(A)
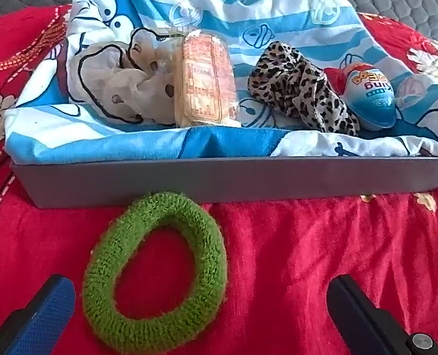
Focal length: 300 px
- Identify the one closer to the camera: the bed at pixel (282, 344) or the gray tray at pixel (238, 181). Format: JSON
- {"estimate": "bed"}
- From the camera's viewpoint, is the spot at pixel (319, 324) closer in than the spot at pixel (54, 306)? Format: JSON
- {"estimate": false}
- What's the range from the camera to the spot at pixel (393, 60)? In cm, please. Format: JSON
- {"estimate_cm": 23.8}
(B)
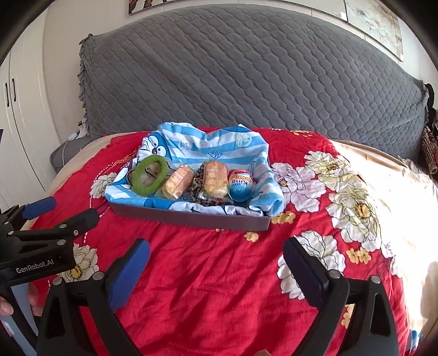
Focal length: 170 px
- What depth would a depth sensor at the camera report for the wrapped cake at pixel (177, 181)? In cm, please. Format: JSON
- {"estimate_cm": 30.7}
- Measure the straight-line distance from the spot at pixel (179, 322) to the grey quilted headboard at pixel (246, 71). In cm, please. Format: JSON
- {"estimate_cm": 71.4}
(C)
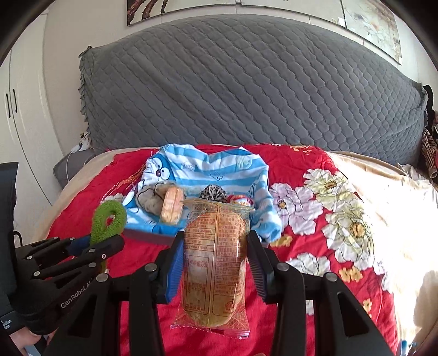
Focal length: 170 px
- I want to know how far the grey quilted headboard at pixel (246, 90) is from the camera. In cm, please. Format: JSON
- {"estimate_cm": 53.9}
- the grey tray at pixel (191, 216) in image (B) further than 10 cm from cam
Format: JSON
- {"estimate": true}
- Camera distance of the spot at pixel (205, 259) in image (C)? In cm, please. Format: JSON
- {"estimate_cm": 9.4}
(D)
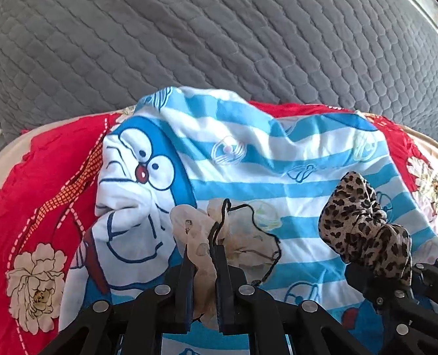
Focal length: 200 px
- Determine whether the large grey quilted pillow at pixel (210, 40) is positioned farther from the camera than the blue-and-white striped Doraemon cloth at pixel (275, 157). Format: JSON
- {"estimate": true}
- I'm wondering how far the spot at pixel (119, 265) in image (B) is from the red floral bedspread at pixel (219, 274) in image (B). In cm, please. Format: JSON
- {"estimate_cm": 16.0}
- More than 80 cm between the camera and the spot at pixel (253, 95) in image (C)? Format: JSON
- {"estimate": false}
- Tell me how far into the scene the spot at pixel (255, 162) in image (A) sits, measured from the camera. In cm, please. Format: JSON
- {"estimate_cm": 15.5}
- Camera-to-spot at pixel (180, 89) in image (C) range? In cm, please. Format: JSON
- {"estimate_cm": 55.4}
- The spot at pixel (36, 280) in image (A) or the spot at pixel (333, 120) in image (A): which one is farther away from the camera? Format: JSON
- {"estimate": "spot at pixel (333, 120) in image (A)"}
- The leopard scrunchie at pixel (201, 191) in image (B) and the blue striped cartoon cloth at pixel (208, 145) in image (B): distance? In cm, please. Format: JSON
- {"estimate_cm": 17.1}
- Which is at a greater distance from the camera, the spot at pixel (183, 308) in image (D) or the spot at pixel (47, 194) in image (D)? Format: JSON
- {"estimate": "spot at pixel (47, 194) in image (D)"}
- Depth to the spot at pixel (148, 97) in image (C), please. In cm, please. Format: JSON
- {"estimate_cm": 57.6}
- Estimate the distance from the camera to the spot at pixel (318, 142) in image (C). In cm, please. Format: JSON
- {"estimate_cm": 59.9}
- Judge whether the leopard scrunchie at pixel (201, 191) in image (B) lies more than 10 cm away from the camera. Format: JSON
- {"estimate": true}
